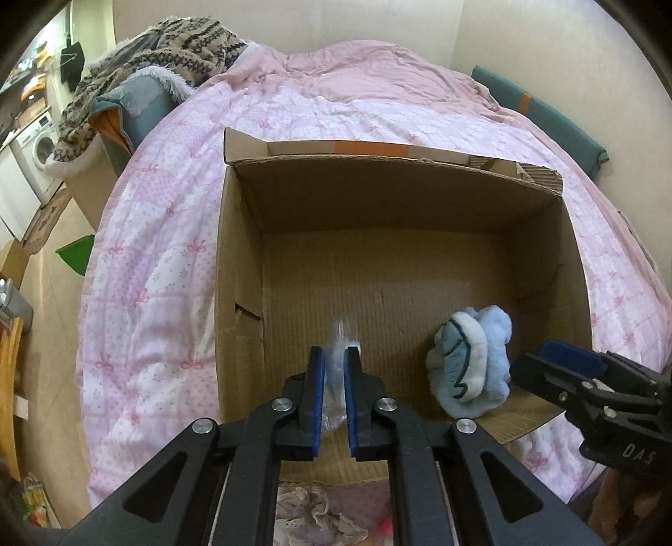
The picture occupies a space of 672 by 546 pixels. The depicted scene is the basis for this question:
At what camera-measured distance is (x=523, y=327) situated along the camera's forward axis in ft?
0.744

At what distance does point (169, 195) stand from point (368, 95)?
30.30 inches

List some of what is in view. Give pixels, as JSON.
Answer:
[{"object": "plastic bag", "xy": [336, 378]}]

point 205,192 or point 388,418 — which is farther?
point 205,192

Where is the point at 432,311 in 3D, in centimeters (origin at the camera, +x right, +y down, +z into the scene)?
(9.3, 2.4, 22.9)

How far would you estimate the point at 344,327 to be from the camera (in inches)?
8.58

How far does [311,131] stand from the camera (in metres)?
0.465

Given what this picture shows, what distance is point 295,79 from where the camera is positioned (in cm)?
76.6

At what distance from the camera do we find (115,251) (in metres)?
0.220

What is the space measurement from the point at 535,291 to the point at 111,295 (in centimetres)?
45.7

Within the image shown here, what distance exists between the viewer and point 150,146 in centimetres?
28.5

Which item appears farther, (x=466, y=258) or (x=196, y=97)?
(x=196, y=97)

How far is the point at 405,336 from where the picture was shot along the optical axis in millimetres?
222

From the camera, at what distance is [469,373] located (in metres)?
0.152

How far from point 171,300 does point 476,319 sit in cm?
28.1

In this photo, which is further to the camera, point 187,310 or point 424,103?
point 424,103

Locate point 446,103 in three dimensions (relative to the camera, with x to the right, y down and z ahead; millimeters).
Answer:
(471, -758, 800)
